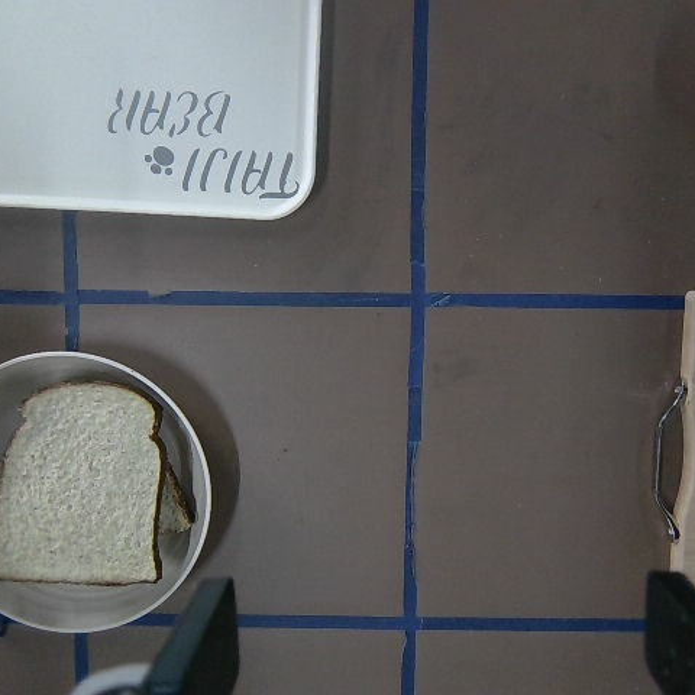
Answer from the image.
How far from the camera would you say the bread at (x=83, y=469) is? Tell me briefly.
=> Depth: 17.6in.
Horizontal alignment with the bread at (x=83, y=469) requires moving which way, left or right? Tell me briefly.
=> It's left for the bread at (x=83, y=469).
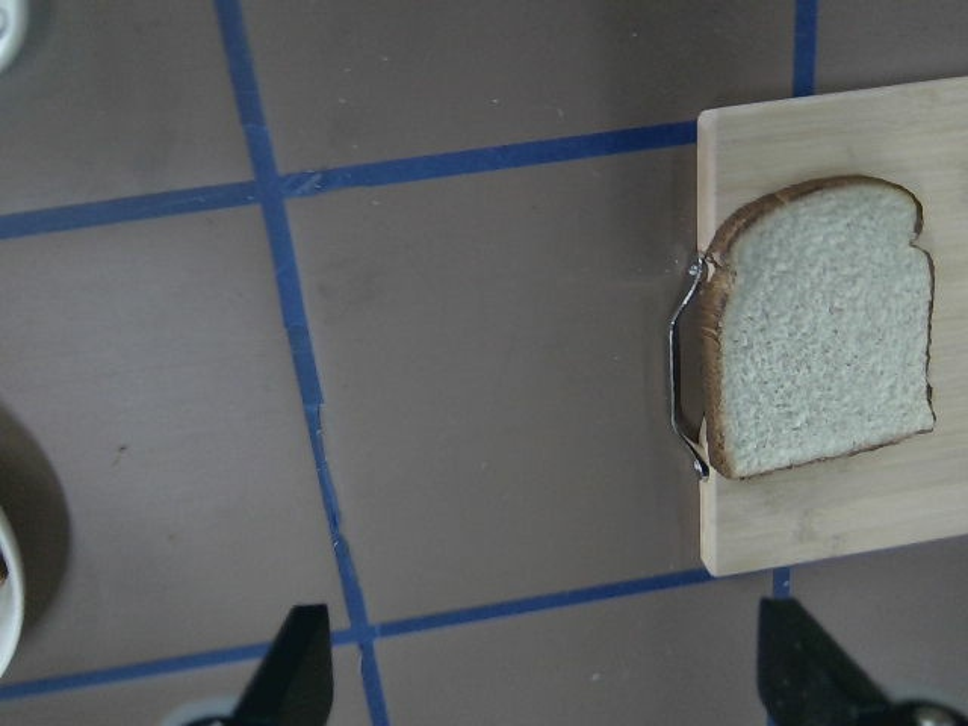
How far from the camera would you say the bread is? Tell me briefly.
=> Depth: 12.4in.
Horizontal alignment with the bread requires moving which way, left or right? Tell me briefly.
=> It's right for the bread.
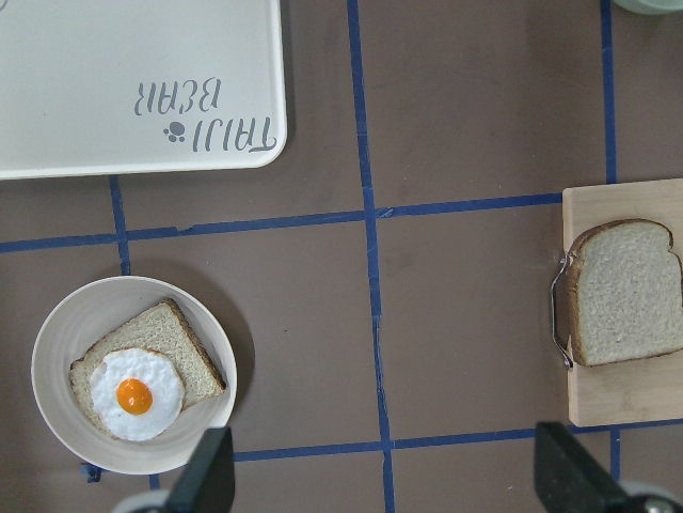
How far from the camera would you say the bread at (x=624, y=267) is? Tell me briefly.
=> Depth: 18.2in.
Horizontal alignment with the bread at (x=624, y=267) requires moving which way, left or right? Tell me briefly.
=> It's right for the bread at (x=624, y=267).
